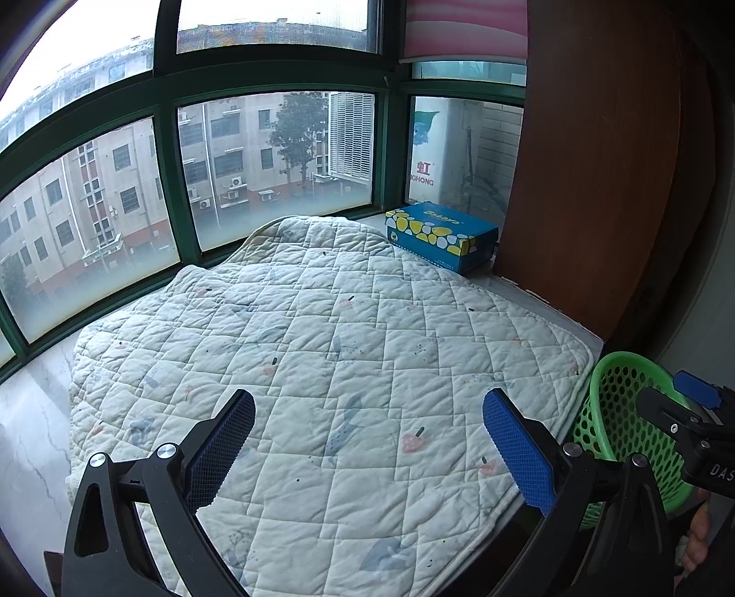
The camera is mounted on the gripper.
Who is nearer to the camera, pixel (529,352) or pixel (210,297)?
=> pixel (529,352)
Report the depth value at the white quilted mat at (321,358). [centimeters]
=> ~38.9 cm
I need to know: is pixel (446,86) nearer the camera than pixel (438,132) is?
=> yes
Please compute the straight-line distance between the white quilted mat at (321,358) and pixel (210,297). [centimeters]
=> ~27.6 cm
